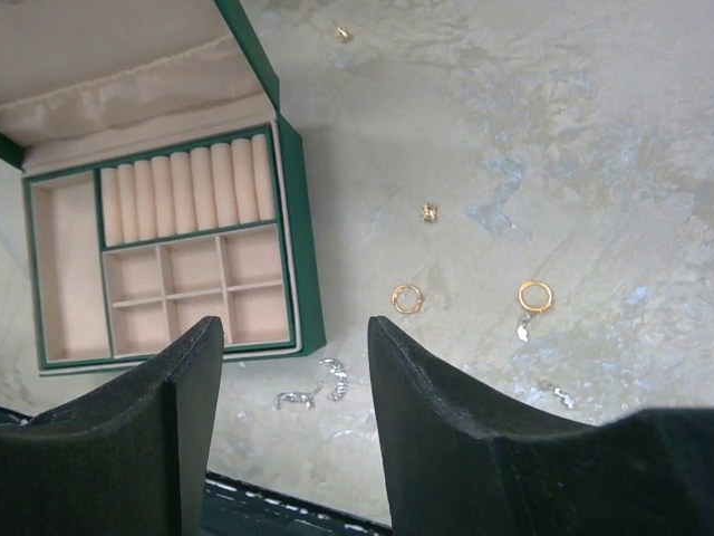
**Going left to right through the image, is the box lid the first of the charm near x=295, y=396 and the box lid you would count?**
Yes.

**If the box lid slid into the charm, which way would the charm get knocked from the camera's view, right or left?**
Right.

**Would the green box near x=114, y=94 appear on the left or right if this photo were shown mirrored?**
Right.

